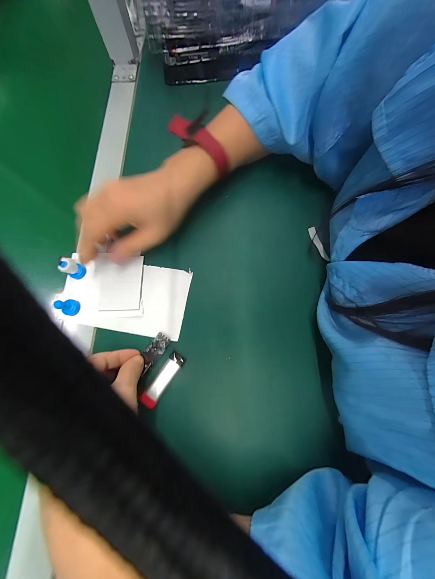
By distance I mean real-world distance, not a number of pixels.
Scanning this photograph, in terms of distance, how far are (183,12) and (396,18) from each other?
0.293 meters

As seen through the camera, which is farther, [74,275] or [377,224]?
[74,275]

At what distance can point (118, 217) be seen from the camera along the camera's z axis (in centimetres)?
18.8

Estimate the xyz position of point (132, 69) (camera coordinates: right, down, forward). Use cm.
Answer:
(-14.1, -36.6, 33.4)

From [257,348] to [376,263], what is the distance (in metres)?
0.168

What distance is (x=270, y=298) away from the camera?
0.949 ft

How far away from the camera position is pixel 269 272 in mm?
287

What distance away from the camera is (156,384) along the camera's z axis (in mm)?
198

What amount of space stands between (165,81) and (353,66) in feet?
0.962

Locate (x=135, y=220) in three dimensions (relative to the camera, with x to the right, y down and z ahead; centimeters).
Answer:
(-8.0, -6.7, 19.6)

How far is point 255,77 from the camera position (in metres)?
0.218

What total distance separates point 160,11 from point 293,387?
0.522 m

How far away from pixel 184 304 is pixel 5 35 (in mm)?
991

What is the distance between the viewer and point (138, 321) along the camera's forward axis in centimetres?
22.2

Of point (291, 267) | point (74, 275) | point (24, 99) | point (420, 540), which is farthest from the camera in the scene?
point (24, 99)

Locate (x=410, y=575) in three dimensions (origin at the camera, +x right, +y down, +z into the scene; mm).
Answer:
(92, 137, 96)

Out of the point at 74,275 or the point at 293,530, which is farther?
the point at 74,275

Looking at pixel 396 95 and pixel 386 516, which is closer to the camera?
pixel 386 516

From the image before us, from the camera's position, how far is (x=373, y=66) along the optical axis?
0.505 feet

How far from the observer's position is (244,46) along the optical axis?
1.013 ft

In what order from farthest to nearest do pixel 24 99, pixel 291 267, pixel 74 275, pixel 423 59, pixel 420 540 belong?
pixel 24 99
pixel 291 267
pixel 74 275
pixel 423 59
pixel 420 540

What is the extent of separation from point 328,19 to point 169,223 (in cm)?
23.6

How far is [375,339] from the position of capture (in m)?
0.145
